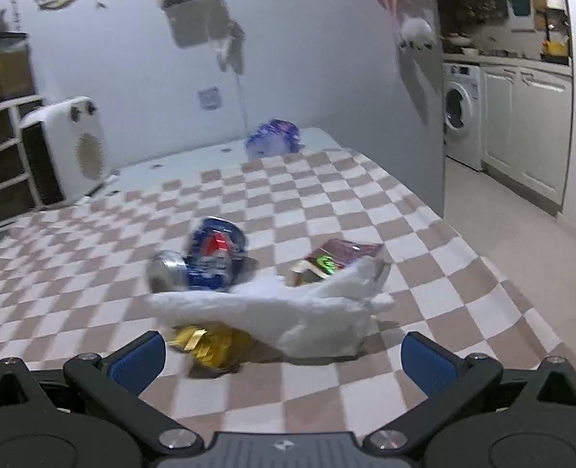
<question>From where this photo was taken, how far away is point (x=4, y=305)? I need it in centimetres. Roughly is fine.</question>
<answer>36 cm</answer>
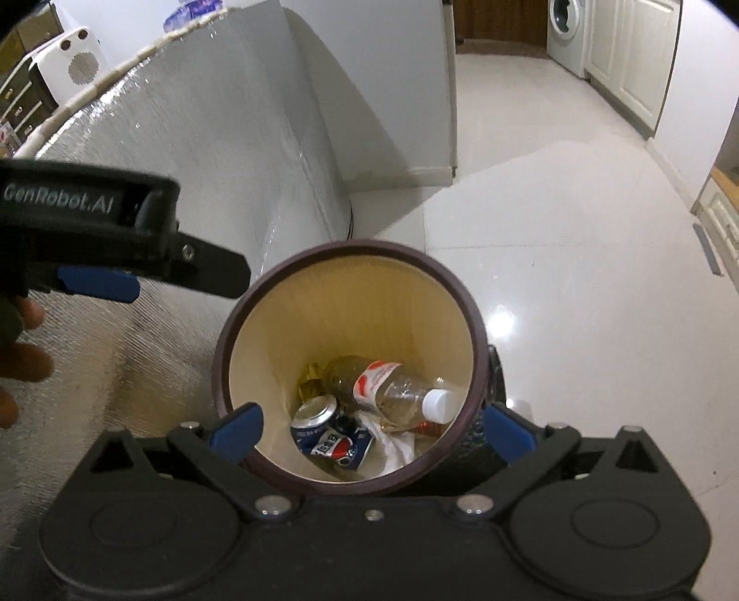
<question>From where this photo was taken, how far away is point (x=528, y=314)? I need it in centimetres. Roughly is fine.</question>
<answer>83 cm</answer>
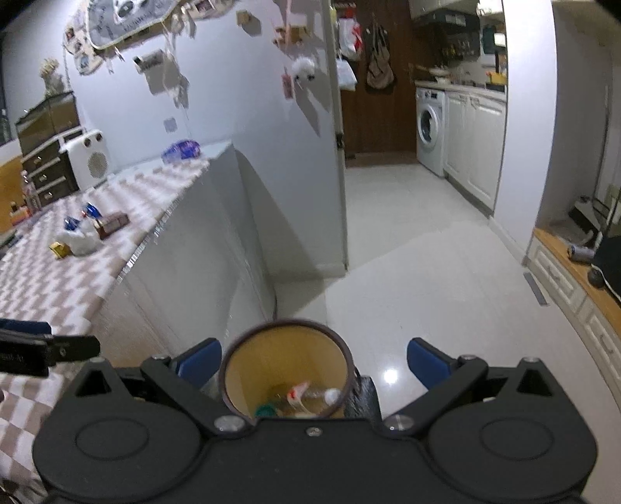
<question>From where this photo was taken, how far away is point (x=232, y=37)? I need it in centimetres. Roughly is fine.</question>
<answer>79 cm</answer>
